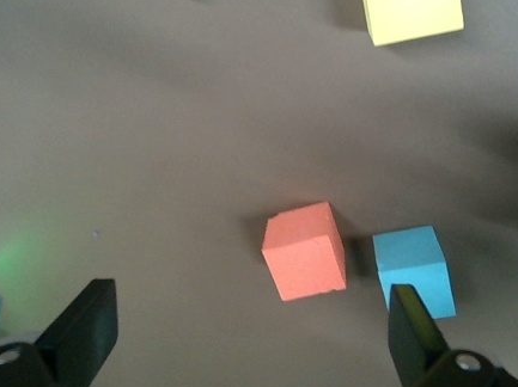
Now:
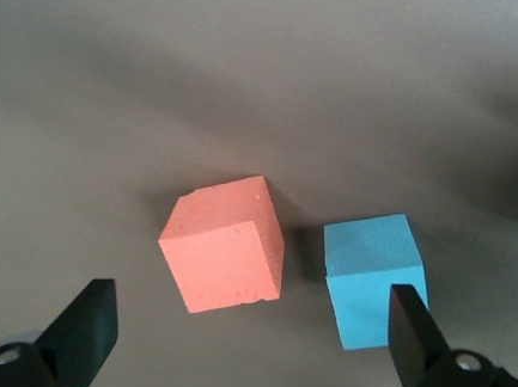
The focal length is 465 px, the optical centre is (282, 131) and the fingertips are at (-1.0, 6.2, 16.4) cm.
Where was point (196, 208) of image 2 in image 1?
[283, 226]
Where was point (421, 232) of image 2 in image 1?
[444, 237]
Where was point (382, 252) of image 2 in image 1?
[416, 253]
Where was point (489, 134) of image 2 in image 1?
[490, 166]
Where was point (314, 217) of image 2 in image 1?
[365, 230]
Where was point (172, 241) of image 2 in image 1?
[270, 251]
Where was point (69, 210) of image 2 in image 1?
[191, 231]
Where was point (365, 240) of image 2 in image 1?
[403, 245]
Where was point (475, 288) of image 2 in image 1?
[489, 276]
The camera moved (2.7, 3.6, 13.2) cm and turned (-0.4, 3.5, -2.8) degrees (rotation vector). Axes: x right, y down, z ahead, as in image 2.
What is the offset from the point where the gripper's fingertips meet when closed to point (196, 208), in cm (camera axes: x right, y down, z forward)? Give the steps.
Same point in image 1: (283, 226)
Lens distortion: small
Without the rotation = (283, 226) rotated by (0.4, -3.5, 2.8) degrees = (250, 222)
Shift in x = 250 - 196 = 54 px
Pixels from centre = 250 - 282 = -32 px
Depth = (focal length * move right - pixels from centre * move ahead) / shift = (465 * 2.7 - (-32) * 13.2) / 54 = (1255.5 - (-422.4)) / 54 = 1677.9 / 54 = 31.1 cm
Right of the camera = (x - centre x) * depth / focal length = (196 - 282) * 31.1 / 465 = -5.8 cm
Down from the camera = (y - centre y) * depth / focal length = (208 - 131) * 31.1 / 465 = 5.1 cm
From the fingertips = (right, down, depth) - fingertips = (-5.8, 5.1, 31.1) - (-1.0, 6.2, 16.4) = (-4.8, -1.1, 14.7) cm
Between the fingers? no
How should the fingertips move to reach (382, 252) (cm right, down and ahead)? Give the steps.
Same point in image 1: (416, 253)
Lens distortion: small
Without the rotation = (416, 253) rotated by (0.4, -3.5, 2.8) degrees = (380, 253)
Shift in x = 380 - 382 = -2 px, too small to triangulate
Depth: about 29.4 cm
Right of the camera = (x - centre x) * depth / focal length = (382 - 282) * 29.4 / 465 = 6.3 cm
Down from the camera = (y - centre y) * depth / focal length = (252 - 131) * 29.4 / 465 = 7.7 cm
From the fingertips = (right, down, depth) - fingertips = (6.3, 7.7, 29.4) - (-1.0, 6.2, 16.4) = (7.3, 1.5, 13.0) cm
Between the fingers? no
